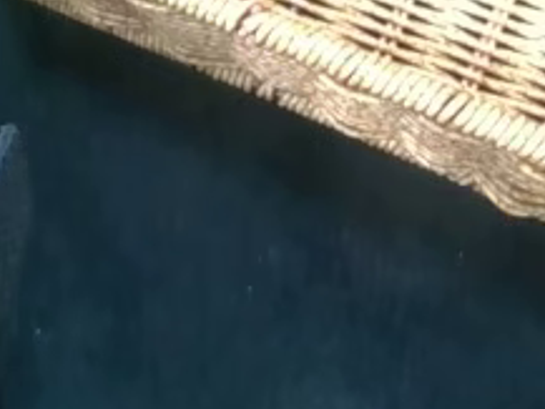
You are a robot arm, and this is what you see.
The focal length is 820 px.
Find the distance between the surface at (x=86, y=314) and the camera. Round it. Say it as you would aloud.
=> twenty-six centimetres
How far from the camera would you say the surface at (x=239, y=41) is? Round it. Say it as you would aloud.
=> twenty-three centimetres
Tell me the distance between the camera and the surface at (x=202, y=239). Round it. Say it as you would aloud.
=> twenty-six centimetres
